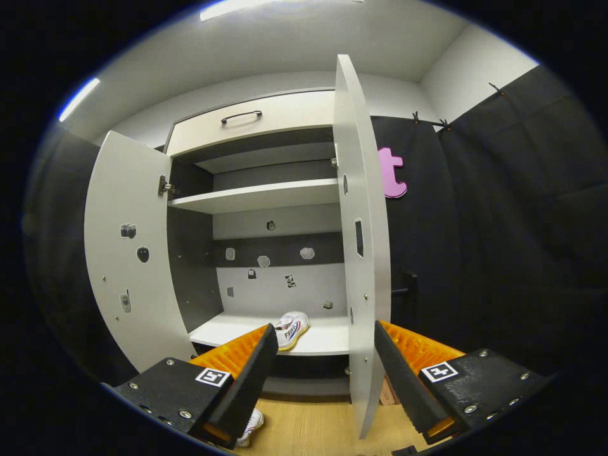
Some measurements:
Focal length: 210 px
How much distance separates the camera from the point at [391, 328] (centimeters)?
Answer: 11.9 cm, roughly.
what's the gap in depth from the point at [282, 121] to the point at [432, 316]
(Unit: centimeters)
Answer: By about 31.2 cm.
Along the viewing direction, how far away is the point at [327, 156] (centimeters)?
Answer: The point at [327, 156] sits about 65.8 cm away.
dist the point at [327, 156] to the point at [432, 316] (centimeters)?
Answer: Around 94.3 cm, point to point.
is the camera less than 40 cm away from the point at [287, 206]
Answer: no
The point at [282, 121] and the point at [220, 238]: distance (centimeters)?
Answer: roughly 54.2 cm
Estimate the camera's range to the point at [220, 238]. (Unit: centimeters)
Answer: It's about 75.8 cm away.
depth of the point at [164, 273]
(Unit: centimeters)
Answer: About 42.8 cm.
